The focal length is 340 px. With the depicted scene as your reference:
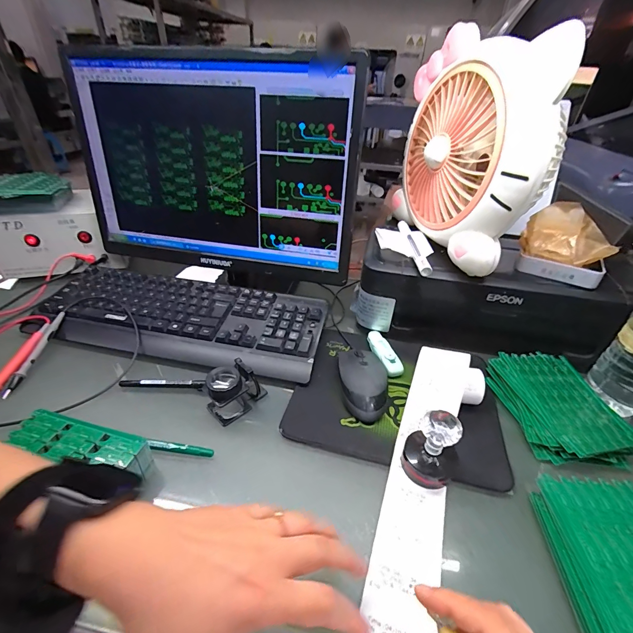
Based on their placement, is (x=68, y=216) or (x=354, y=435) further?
(x=68, y=216)

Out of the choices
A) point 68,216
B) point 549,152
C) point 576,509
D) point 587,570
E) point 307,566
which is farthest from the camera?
point 68,216

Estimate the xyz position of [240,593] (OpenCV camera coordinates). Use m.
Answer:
(-0.042, 0.152, 0.187)

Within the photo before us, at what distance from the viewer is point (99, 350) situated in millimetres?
478

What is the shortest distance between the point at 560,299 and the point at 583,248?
8.3 cm

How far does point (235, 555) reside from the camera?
0.20 metres

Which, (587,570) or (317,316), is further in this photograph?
(317,316)

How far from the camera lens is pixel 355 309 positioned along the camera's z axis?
53.8cm

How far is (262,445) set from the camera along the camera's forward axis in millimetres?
373

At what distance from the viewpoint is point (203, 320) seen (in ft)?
1.64

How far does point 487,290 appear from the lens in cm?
44.9

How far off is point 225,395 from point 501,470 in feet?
1.00

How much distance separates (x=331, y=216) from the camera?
493mm

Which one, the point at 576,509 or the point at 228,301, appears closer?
the point at 576,509

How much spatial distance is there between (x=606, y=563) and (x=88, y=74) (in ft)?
2.56

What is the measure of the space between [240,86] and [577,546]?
61.5cm

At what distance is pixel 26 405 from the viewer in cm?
40.8

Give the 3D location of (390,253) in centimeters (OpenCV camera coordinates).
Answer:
(10.9, -9.2, 49.9)

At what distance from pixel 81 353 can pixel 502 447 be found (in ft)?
1.80

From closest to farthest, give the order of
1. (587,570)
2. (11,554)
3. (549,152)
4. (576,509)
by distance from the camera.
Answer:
(11,554), (587,570), (576,509), (549,152)

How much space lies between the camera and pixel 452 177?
17.51 inches

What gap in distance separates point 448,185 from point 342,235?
15.5cm

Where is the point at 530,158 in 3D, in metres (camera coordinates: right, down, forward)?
(0.222, -0.164, 0.353)
